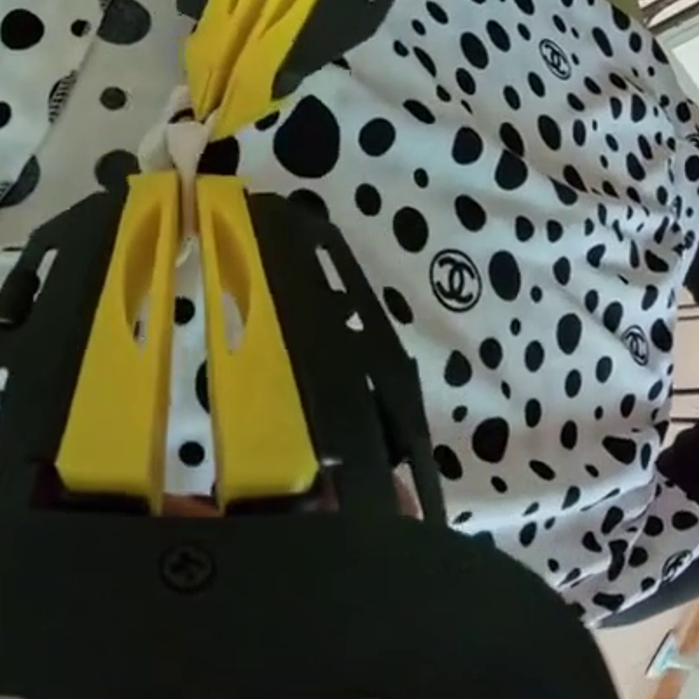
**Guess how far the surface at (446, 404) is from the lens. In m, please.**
0.282 m

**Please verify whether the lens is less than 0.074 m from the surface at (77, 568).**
Yes

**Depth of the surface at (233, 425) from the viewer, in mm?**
74 mm

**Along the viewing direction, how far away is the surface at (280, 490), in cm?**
7.2 cm

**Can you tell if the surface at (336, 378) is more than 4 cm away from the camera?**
Yes

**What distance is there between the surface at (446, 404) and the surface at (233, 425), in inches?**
8.7 in

